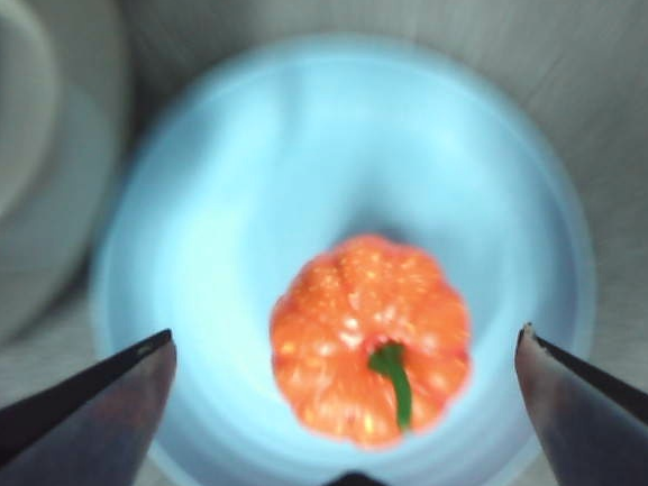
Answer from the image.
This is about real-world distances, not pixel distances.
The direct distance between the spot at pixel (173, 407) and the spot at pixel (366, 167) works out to fourteen centimetres.
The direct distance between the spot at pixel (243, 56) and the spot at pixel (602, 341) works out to twenty-one centimetres.
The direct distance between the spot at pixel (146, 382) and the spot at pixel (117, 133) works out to thirteen centimetres.
